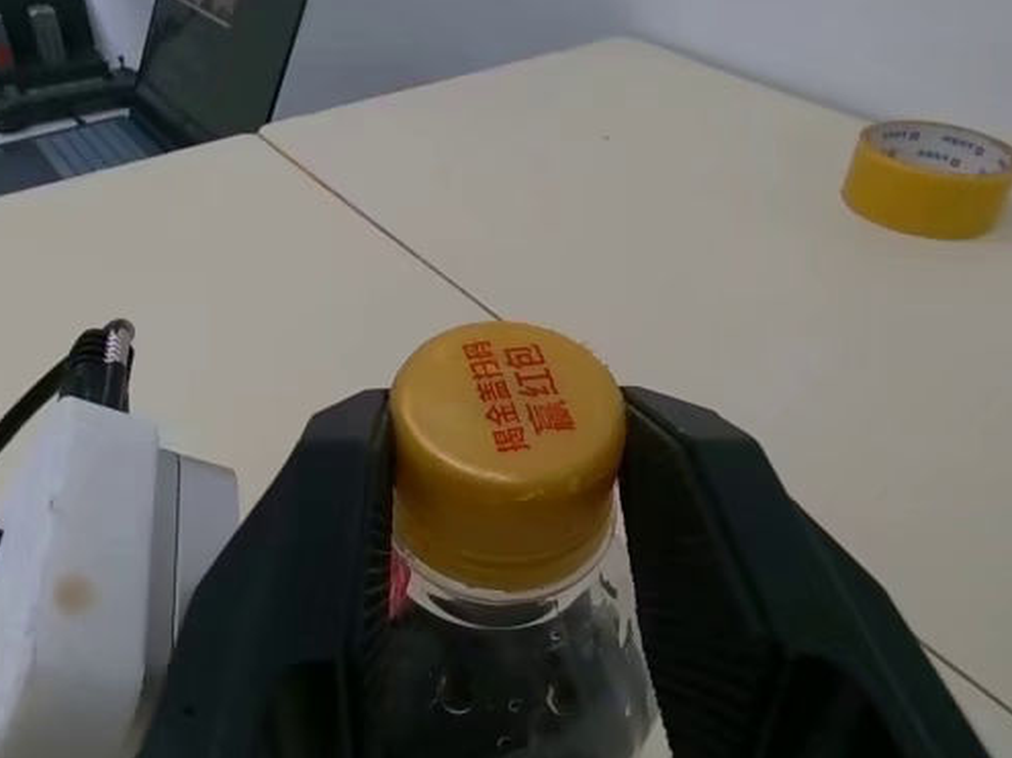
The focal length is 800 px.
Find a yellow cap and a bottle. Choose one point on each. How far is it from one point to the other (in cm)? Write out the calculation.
Yellow cap: at (508, 413), depth ≈ 8.9 cm
Bottle: at (518, 716), depth ≈ 10.7 cm
Offset across the image ≈ 4.2 cm
Depth offset = 10.7 - 8.9 = 1.8 cm
Total distance = sqrt(offset across the image^2 + depth offset^2) = sqrt(4.2^2 + 1.8^2) = 4.6 cm
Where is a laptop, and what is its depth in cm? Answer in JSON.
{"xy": [227, 15], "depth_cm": 91.8}
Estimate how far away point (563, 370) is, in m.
0.10
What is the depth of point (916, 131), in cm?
52.2
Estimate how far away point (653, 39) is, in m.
0.81
